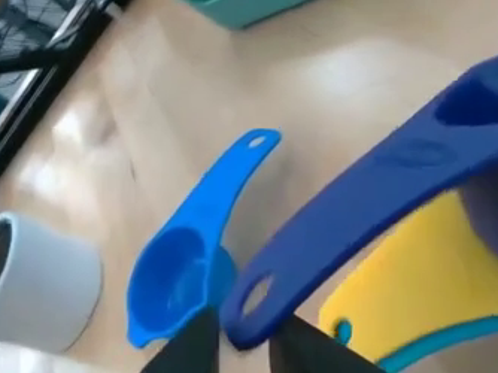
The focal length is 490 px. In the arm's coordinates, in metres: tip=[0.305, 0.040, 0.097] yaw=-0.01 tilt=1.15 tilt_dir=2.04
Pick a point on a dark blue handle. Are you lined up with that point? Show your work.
Dark blue handle: pixel (328, 230)
Where the gripper would land if lowered straight down: (252, 337)
Error right in the image ≈ 0.024 m
Error up in the image ≈ 0.017 m
Image right, in the arm's axes = (cos(yaw), sin(yaw)) = (cos(-0.01), sin(-0.01)) = (1.000, -0.010)
Image up, in the arm's axes = (-sin(yaw), cos(yaw)) = (0.010, 1.000)
Move = error right * image right + error up * image up = 0.024 * (1.000, -0.010) + 0.017 * (0.010, 1.000) = (0.024, 0.017) m
Goal = tip + move = (0.305, 0.040) + (0.024, 0.017) = (0.329, 0.057) m
Distance to move = sqrt(0.024^2 + 0.017^2) = 0.029 m
Lined up (within 0.02 m)? 0.029 >= 0.02, so no
